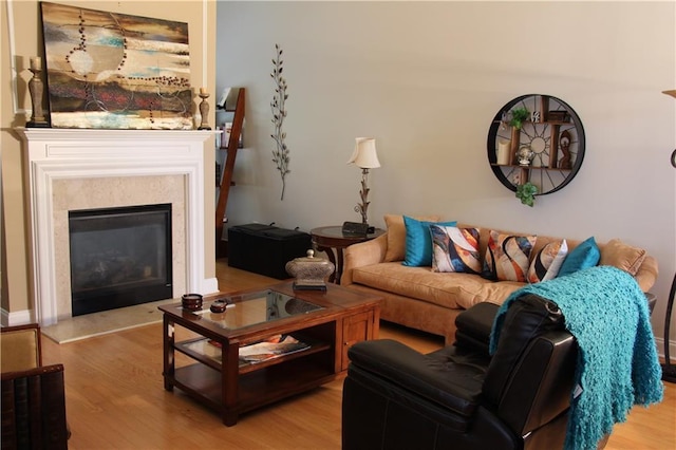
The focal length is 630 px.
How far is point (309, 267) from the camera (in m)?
3.67
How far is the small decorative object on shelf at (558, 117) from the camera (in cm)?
438.7
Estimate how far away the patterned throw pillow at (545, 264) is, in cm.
414.5
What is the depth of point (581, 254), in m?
3.93
